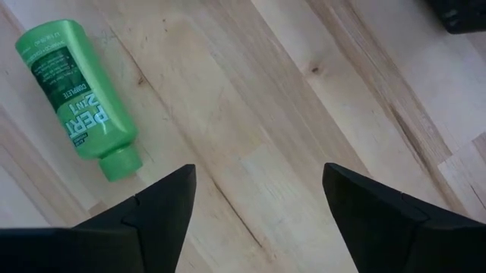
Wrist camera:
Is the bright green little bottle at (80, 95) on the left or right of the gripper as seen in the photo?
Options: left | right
left

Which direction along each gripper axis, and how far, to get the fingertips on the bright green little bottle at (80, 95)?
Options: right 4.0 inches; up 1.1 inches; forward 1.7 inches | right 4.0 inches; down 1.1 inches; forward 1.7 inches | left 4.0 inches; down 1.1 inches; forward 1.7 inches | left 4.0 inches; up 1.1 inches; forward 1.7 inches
left 4.0 inches; up 1.1 inches; forward 1.7 inches

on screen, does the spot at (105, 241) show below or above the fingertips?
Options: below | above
below

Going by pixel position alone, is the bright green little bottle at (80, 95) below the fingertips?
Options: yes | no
no

